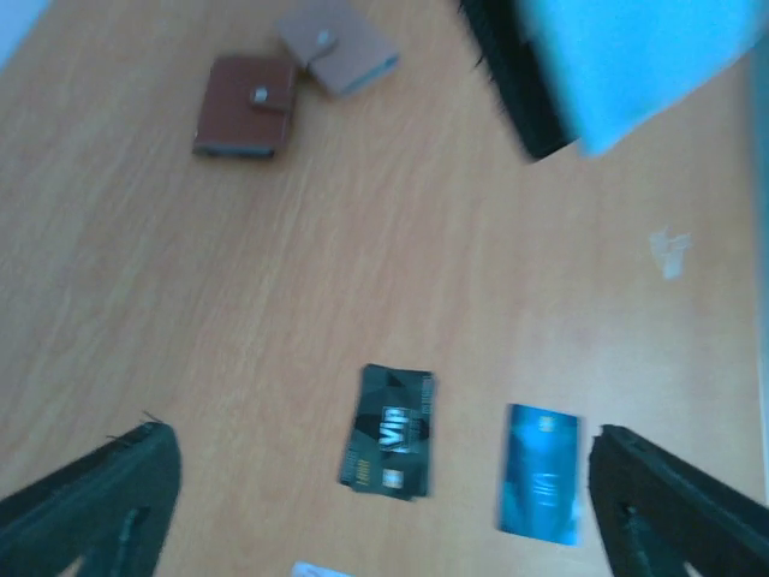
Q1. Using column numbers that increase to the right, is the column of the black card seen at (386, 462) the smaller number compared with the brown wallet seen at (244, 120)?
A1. No.

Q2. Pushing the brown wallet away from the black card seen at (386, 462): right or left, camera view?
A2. Left.

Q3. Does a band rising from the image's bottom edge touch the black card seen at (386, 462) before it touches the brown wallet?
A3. Yes.

